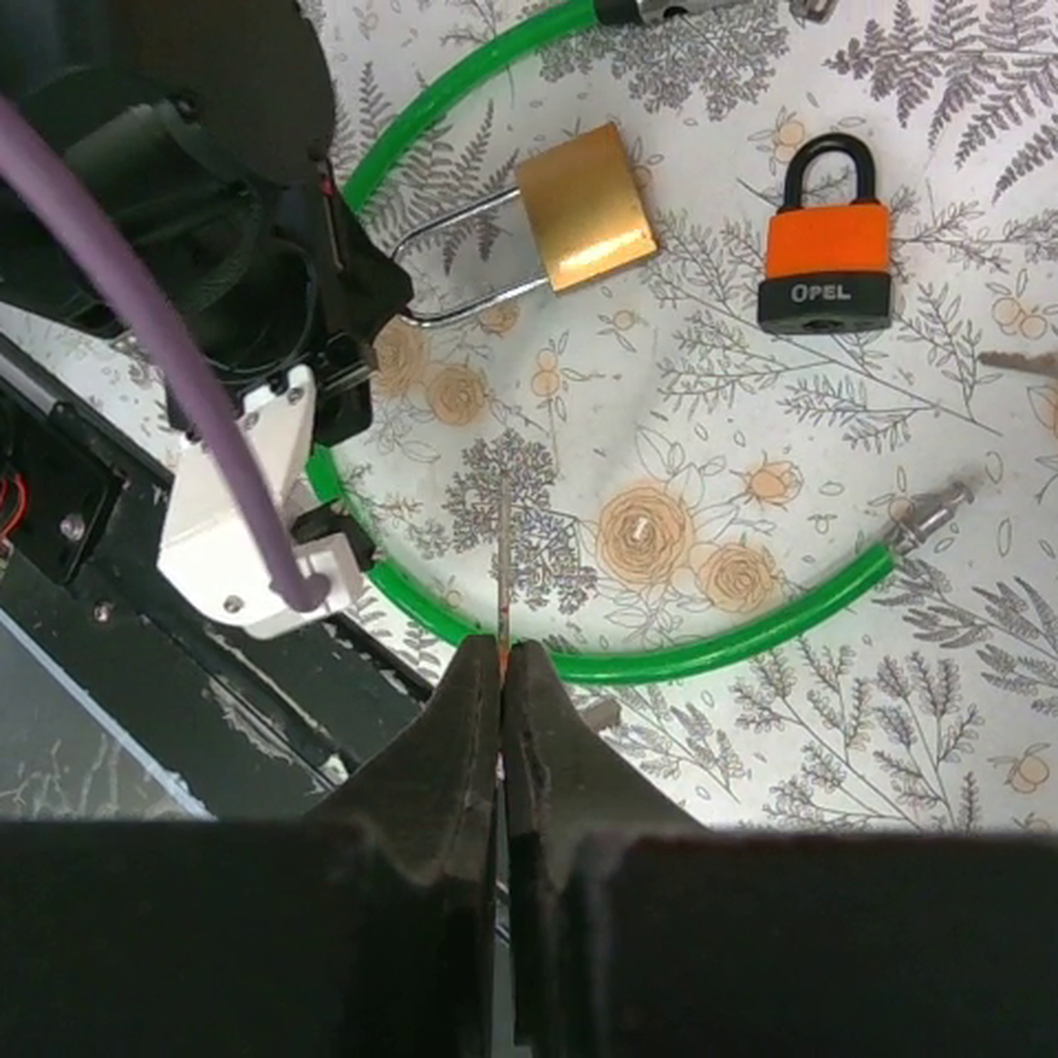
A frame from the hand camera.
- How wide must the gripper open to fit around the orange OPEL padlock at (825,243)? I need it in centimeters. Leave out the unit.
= 4.2
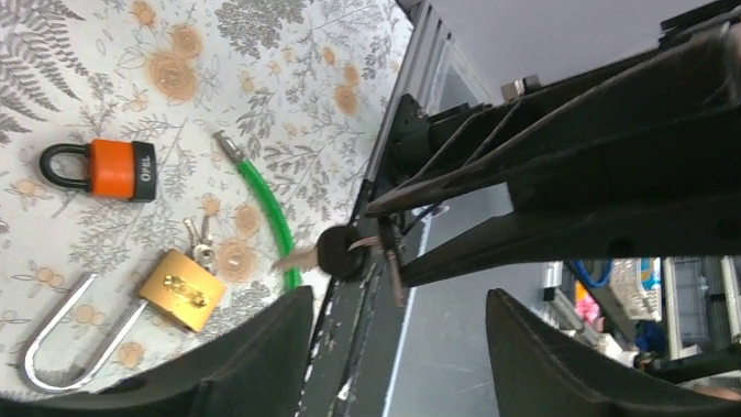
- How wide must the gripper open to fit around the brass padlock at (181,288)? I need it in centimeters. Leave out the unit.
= 5.7
